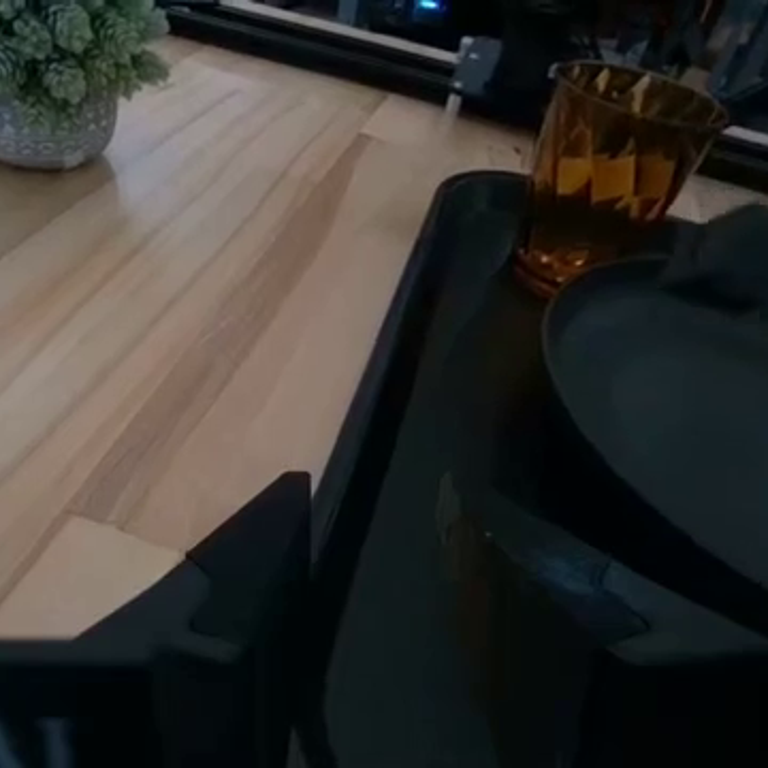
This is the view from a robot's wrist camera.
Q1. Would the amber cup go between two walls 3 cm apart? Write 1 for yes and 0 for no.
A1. 0

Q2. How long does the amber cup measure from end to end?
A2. about 10.7 cm

